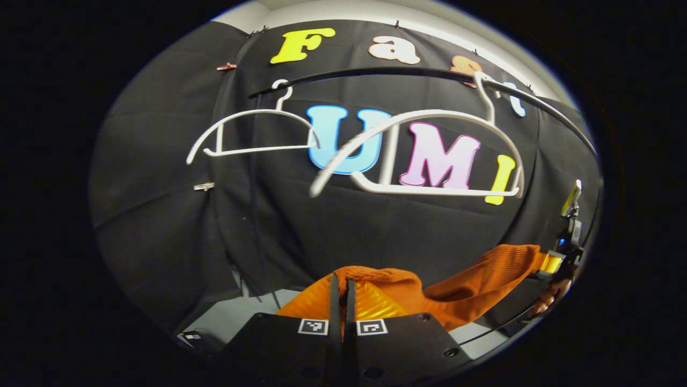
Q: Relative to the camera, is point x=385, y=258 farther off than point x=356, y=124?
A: yes
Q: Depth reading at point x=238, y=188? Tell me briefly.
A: 75.9 centimetres, roughly.
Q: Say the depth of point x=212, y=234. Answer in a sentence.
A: The camera is 73.7 centimetres from point x=212, y=234.
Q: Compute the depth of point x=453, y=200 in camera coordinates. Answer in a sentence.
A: Its depth is about 65.5 centimetres.
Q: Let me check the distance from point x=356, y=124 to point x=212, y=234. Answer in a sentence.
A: My estimate is 97.8 centimetres.
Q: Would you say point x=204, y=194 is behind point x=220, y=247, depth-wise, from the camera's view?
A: no
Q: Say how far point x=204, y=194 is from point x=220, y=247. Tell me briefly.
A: ~38.2 centimetres
